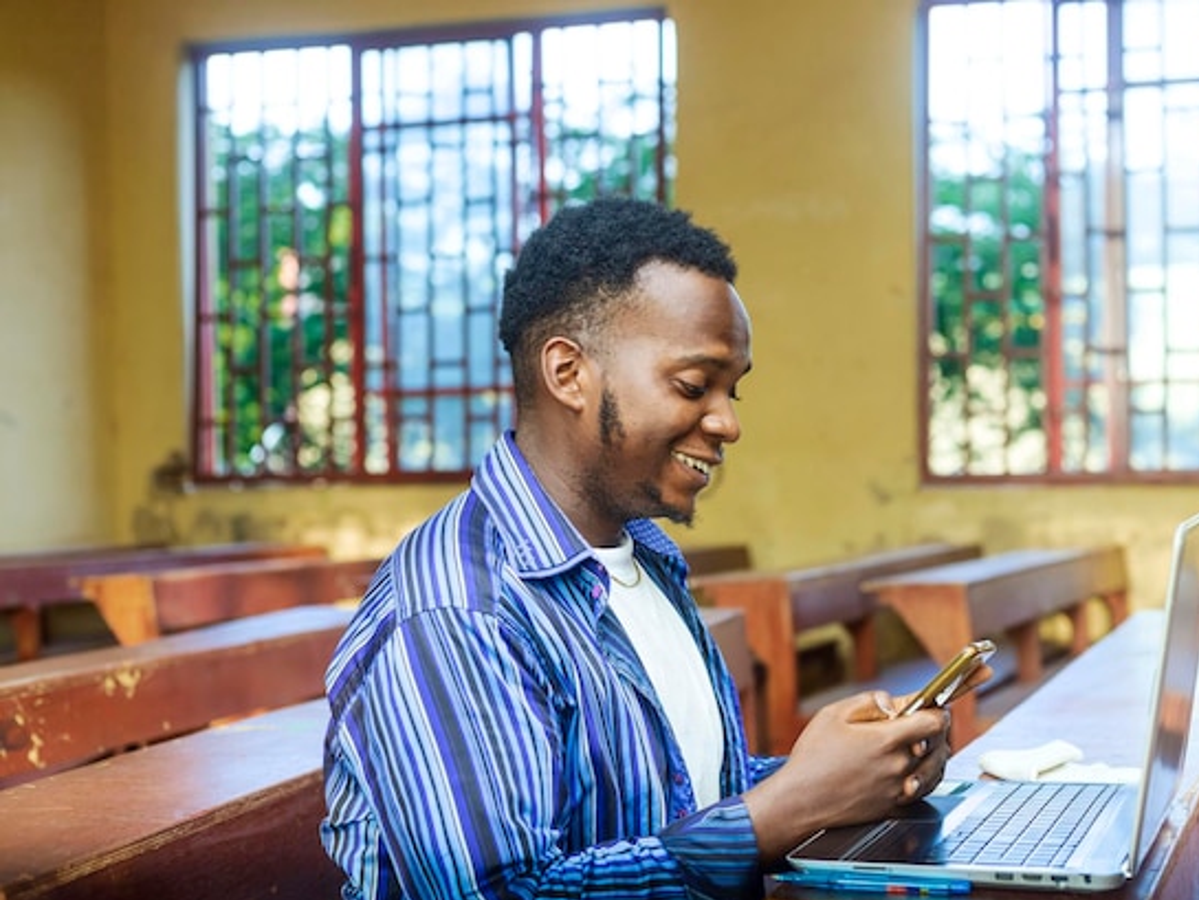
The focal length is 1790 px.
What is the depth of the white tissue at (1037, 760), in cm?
182.9
